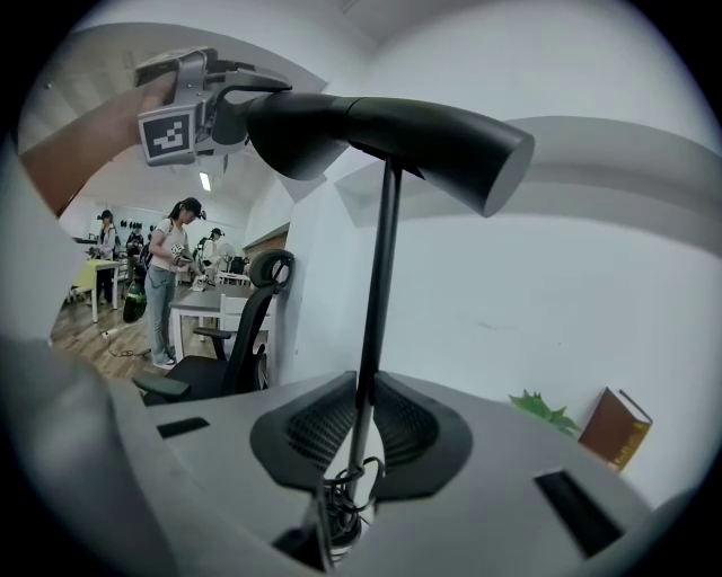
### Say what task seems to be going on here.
Someone appears to be handling or adjusting a black desk lamp using a hand-held gripper device.

### If you stretched a string from the point at 216,313 straight to the point at 292,202, how long would it be, in cm?
95.1

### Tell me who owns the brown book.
I can't tell who owns the book from this photo.

### Let me know the depth of the point at 308,159. (Unit: cm)
15.2

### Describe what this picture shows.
A fisheye view of a grey desk with a black lamp, a brown book and a green plant, with an arm and a grey device at the upper left and people standing among tables and an office chair in the background.

### Estimate, in the real 3D scene, the distance from the spot at 378,282 to the point at 308,159. (Unit: cm)
15.7

### Is the point at 300,225 at less than 35cm from the camera?
no

